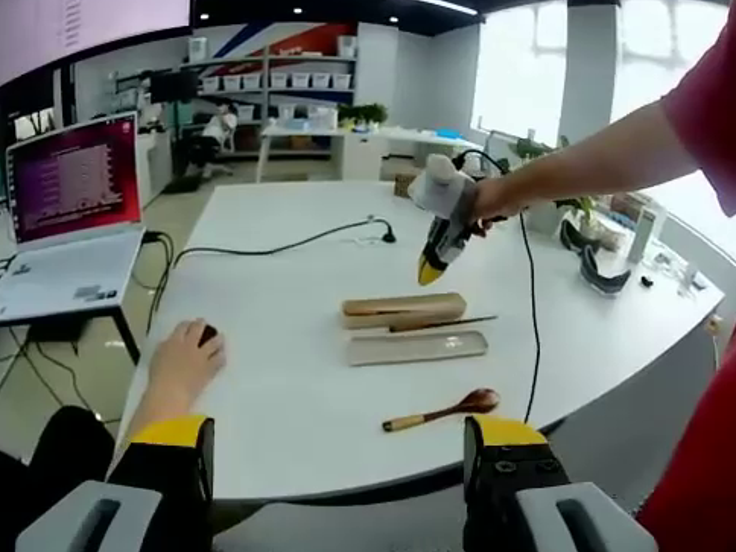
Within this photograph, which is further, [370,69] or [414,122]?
[414,122]

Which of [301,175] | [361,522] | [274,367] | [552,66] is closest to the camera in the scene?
[361,522]

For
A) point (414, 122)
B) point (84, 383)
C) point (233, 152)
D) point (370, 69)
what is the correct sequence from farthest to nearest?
1. point (414, 122)
2. point (370, 69)
3. point (233, 152)
4. point (84, 383)

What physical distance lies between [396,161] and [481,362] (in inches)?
174.74

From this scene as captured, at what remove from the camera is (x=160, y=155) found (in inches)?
133.31

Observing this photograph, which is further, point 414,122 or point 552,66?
point 414,122

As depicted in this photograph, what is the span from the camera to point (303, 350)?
48.7 cm

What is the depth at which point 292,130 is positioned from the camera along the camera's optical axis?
3039mm

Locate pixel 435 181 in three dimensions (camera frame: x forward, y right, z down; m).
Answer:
(0.384, 0.085, -0.117)

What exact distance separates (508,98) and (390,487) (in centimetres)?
434.7

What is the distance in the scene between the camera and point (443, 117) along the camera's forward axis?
16.696 feet

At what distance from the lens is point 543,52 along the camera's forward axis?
255.8 cm

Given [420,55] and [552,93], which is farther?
[420,55]

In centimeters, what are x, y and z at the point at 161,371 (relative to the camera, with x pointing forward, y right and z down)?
(34.5, -26.8, 12.7)

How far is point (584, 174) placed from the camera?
12.06 inches

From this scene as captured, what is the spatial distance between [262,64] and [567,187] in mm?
6003

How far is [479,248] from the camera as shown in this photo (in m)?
0.88

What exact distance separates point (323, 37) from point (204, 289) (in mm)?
6054

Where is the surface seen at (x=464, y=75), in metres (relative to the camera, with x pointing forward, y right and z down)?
(4.248, 1.586, -3.182)

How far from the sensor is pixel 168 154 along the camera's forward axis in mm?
3567

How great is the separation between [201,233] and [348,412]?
0.67 meters

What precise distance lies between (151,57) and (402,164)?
5.14 metres

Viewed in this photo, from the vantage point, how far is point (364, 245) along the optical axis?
816 millimetres
